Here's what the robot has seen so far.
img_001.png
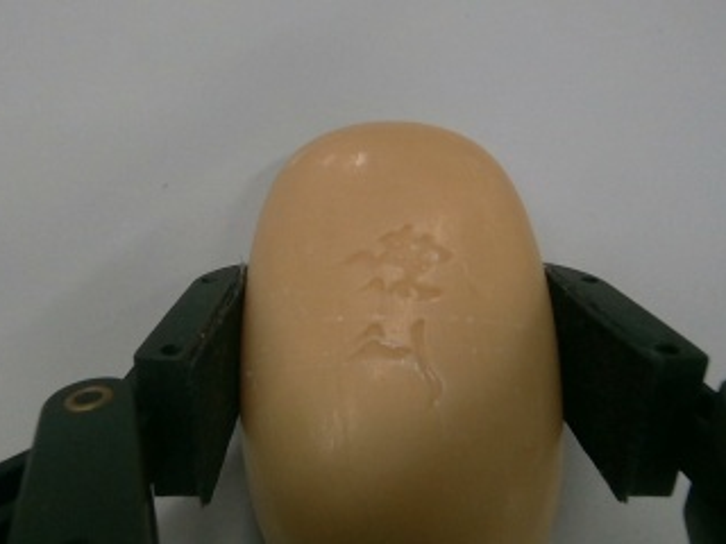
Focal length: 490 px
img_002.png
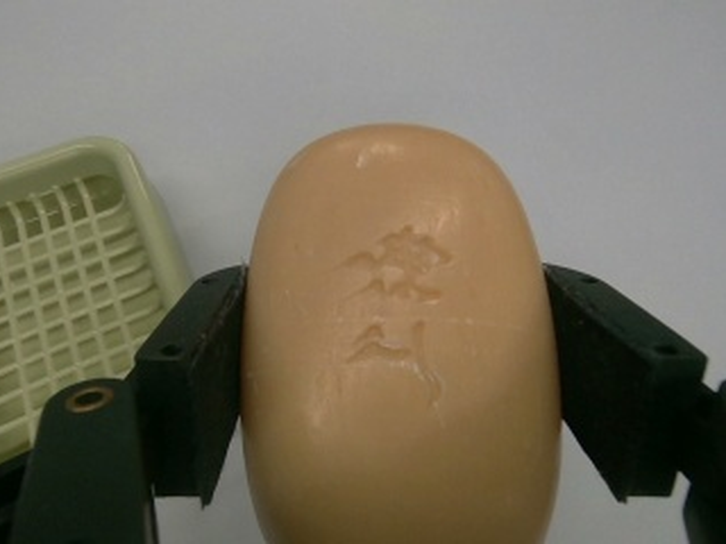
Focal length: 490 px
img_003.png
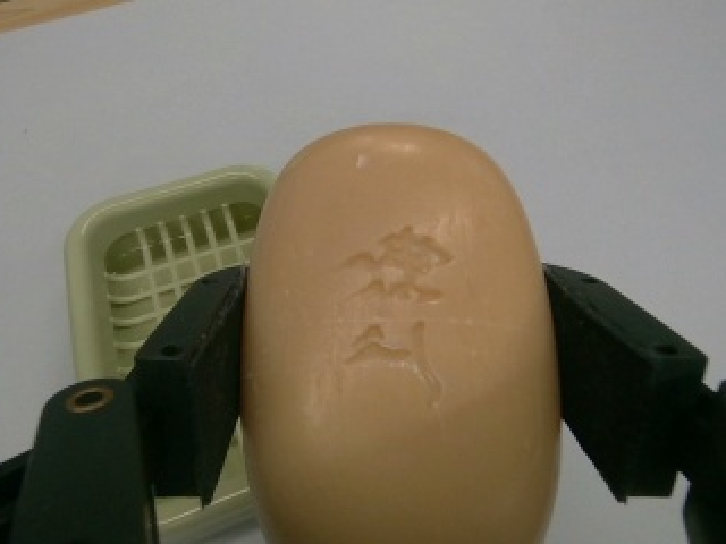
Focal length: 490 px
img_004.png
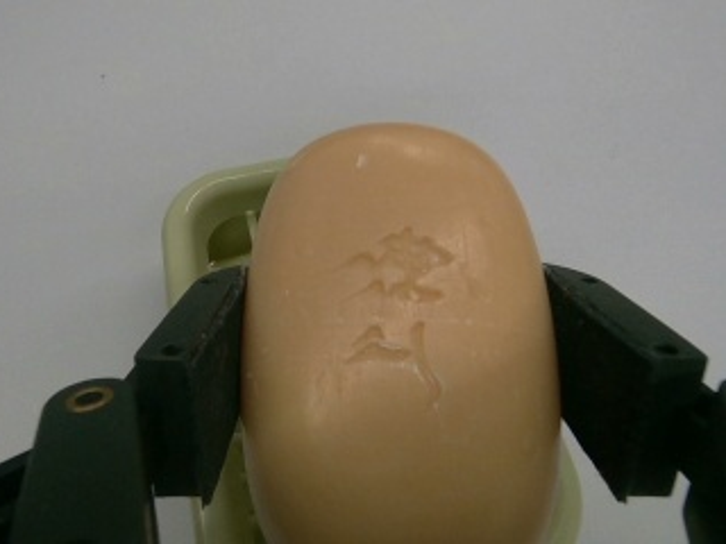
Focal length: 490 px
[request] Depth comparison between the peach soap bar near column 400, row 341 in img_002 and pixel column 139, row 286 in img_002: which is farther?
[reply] Pixel column 139, row 286 in img_002, it's more distant.
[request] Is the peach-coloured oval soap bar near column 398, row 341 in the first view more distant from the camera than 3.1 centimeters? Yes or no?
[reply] yes
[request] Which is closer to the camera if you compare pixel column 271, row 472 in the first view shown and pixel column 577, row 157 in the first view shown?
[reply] Pretty sure it's pixel column 271, row 472 in the first view shown.
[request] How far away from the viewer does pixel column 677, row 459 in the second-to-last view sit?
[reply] It's roughly 7.1 centimeters from the lens.
